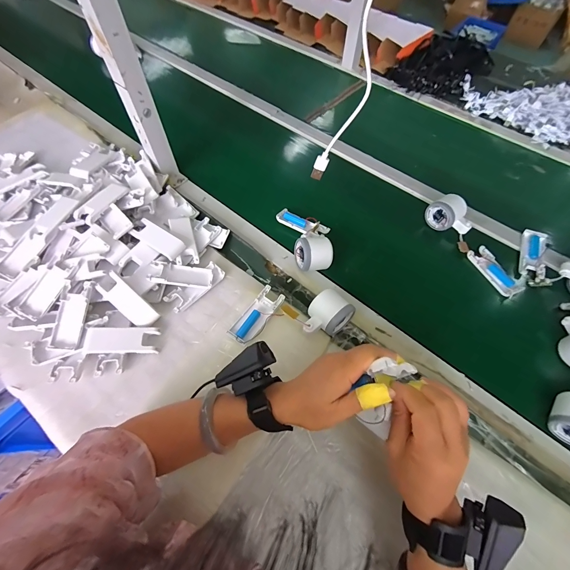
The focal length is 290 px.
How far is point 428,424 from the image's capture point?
25.5 cm

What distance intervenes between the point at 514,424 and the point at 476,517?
0.205 meters

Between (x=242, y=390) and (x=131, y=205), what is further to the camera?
(x=131, y=205)

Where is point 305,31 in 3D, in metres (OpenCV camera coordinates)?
(0.069, -0.863, 1.000)

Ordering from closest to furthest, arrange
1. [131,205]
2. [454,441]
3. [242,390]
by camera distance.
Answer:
1. [454,441]
2. [242,390]
3. [131,205]

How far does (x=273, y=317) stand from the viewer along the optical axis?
47.1 cm

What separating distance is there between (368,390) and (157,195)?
52.0 centimetres

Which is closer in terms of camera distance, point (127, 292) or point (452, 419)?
point (452, 419)

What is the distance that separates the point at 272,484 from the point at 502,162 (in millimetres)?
842

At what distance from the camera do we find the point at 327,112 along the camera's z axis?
829 mm

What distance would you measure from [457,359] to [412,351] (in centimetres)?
29.0

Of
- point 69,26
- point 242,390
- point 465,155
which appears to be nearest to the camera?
point 242,390

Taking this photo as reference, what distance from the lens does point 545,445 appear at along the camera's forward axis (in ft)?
1.330

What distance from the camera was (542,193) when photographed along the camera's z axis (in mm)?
674

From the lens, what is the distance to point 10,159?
655mm

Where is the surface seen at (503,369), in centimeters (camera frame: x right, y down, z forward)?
(44.0, 17.1, 59.3)

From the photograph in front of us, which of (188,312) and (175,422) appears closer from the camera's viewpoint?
(175,422)

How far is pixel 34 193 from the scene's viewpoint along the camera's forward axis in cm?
59.8

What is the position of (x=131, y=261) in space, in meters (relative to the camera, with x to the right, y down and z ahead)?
(-0.270, -0.041, 0.516)

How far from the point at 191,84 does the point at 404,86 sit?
0.757 metres

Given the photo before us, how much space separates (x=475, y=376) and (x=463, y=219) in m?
0.337

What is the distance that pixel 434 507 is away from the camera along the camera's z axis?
0.265 meters

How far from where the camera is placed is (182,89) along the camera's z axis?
1106 mm
